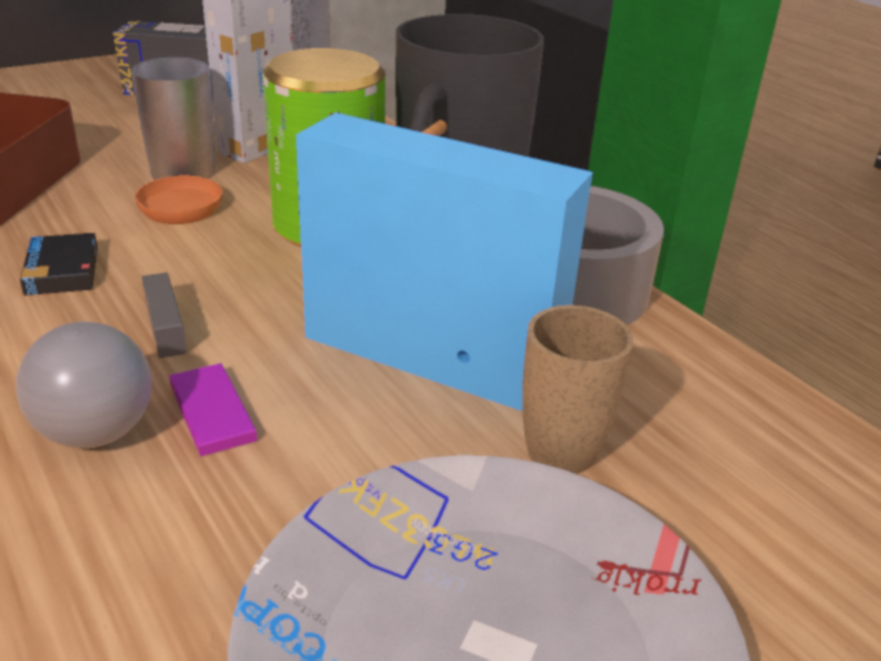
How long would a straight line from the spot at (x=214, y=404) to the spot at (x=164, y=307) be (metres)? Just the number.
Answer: 0.08
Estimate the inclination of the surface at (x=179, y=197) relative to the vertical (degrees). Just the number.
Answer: 90
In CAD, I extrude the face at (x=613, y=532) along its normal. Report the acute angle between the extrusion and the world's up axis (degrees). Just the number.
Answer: 25
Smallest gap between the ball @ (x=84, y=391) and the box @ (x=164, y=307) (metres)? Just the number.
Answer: 0.03
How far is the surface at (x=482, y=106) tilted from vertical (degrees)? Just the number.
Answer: 1
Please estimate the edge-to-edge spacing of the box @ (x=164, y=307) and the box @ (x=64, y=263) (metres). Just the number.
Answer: 0.04
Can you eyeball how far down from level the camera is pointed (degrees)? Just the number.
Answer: 34
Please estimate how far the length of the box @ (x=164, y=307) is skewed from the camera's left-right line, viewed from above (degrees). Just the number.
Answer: 68
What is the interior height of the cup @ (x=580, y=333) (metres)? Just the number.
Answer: 0.06
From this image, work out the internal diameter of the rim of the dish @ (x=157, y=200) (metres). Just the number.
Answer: 0.06
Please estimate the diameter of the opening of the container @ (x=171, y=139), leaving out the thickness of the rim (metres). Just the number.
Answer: 0.05
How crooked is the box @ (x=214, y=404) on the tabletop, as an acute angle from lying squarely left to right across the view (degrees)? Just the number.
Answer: 63
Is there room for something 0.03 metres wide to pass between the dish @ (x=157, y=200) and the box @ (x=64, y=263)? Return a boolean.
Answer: True
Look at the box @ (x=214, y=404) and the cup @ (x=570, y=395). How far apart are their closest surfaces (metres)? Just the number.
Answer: 0.12
